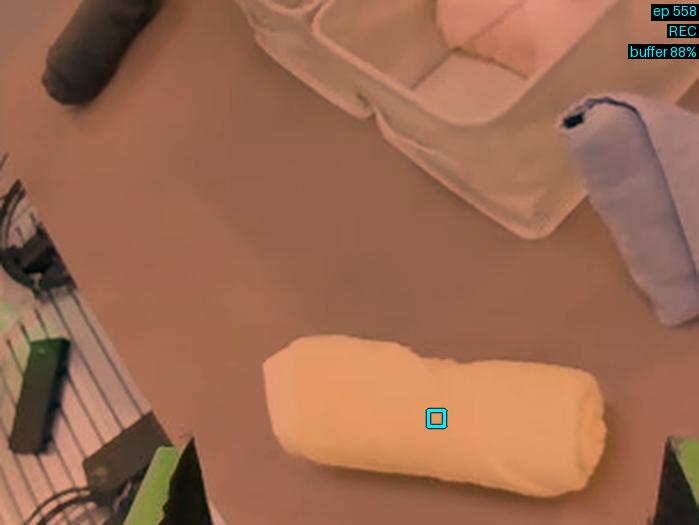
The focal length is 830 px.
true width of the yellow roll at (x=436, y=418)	7.9 centimetres
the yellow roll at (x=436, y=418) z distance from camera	51.5 centimetres
